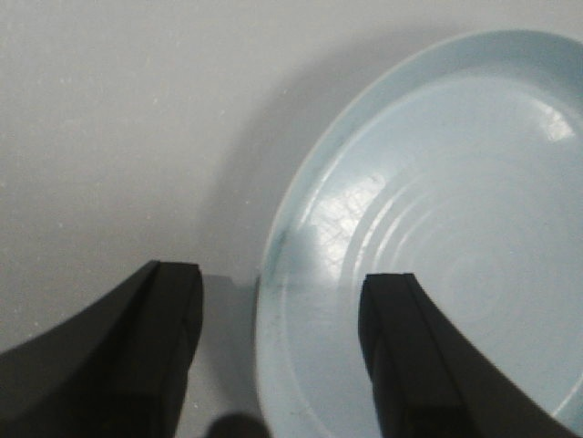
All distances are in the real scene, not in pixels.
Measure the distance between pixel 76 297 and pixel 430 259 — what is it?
127 mm

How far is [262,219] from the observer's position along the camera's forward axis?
154mm

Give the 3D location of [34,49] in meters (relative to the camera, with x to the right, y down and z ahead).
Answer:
(-0.073, -0.042, 0.128)

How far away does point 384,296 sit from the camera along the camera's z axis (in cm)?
10.1

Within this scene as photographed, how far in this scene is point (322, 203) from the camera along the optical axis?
0.159 m

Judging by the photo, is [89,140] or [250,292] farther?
[250,292]

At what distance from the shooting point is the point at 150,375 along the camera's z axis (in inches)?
2.98

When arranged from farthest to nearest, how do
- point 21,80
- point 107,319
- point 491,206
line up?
point 491,206 → point 21,80 → point 107,319

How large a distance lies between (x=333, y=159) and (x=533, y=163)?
8.9 cm

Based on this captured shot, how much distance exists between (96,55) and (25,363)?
9.4cm

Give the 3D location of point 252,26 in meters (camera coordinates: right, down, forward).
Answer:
(-0.013, -0.056, 0.145)

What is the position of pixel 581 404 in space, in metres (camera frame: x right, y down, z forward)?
(0.136, 0.096, 0.210)

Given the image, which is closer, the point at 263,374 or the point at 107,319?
the point at 107,319

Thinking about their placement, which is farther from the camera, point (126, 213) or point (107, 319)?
point (126, 213)

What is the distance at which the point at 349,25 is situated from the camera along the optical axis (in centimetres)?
15.5

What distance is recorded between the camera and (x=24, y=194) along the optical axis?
5.19 inches

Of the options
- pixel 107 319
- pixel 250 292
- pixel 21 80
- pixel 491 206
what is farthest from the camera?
pixel 491 206

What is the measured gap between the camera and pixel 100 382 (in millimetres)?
73

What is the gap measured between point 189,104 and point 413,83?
0.264 feet

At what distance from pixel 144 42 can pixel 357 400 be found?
0.478 ft

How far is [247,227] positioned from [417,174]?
6.8cm

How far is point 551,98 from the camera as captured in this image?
0.185m

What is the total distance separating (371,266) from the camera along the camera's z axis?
0.168 m
